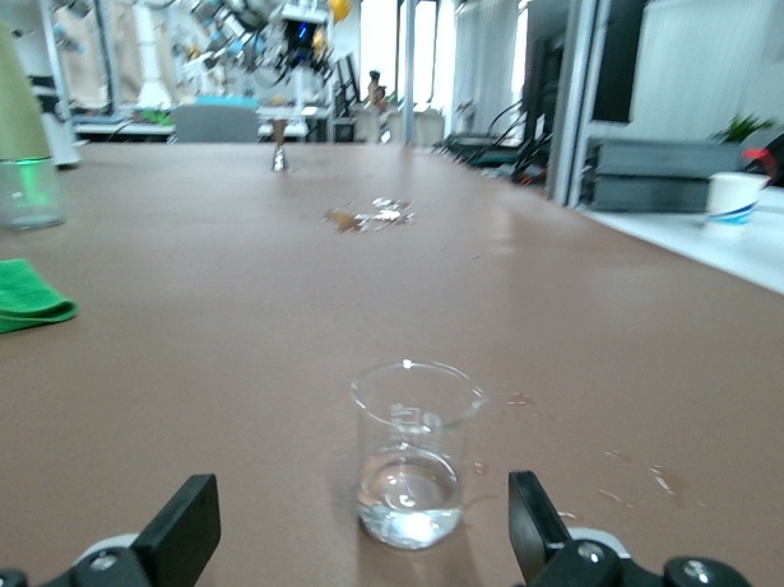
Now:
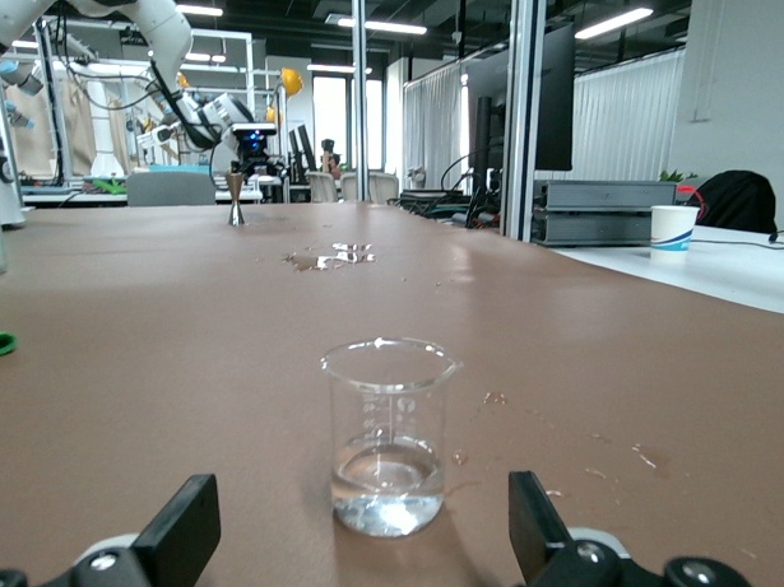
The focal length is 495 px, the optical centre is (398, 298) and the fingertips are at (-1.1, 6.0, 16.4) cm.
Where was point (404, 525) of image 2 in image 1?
[423, 537]
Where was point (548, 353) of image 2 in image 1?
[580, 349]
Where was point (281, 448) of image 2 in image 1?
[313, 444]
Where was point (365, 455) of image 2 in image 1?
[390, 466]
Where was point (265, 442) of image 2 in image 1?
[299, 435]
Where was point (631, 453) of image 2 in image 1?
[649, 476]
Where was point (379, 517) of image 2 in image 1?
[400, 529]
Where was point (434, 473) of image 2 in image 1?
[453, 495]
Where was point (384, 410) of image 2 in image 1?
[411, 424]
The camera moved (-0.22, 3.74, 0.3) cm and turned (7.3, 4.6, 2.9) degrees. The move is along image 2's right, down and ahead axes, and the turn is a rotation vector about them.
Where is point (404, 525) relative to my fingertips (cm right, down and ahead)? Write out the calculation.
In image 1: (423, 537)
Lens distortion: small
Without the rotation = (423, 537) rotated by (-7.3, -4.6, -2.9) degrees = (398, 619)
Disparity in y = 619 - 525 = 94 px
Pixels from centre = 619 - 298 = 321 px
Depth = (focal length · move down - pixels from centre · move ahead) / disparity = (495 · 3.74 - 321 · 0.3) / 94 = (1851.3 - 96.3) / 94 = 1755 / 94 = 18.7 cm
Right of the camera = (x - centre x) · depth / focal length = (404 - 398) · 18.7 / 495 = 0.2 cm
Down from the camera = (y - centre y) · depth / focal length = (525 - 298) · 18.7 / 495 = 8.6 cm
Offset = (right, down, depth) - fingertips = (0.2, 8.6, 18.7) - (-1.1, 6.0, 16.4) = (1.3, 2.6, 2.3) cm
Between the fingers? no
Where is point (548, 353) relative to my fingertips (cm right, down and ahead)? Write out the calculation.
In image 1: (580, 349)
Lens distortion: small
Without the rotation = (580, 349) rotated by (-7.3, -4.6, -2.9) degrees = (543, 403)
Disparity in y = 403 - 353 = 50 px
Pixels from centre = 403 - 298 = 105 px
Depth = (focal length · move down - pixels from centre · move ahead) / disparity = (495 · 3.74 - 105 · 0.3) / 50 = (1851.3 - 31.5) / 50 = 1819.8 / 50 = 36.4 cm
Right of the camera = (x - centre x) · depth / focal length = (548 - 398) · 36.4 / 495 = 11.0 cm
Down from the camera = (y - centre y) · depth / focal length = (353 - 298) · 36.4 / 495 = 4.0 cm
Offset = (right, down, depth) - fingertips = (11.0, 4.0, 36.4) - (-1.1, 6.0, 16.4) = (12.1, -2.0, 20.0) cm
Between the fingers? no
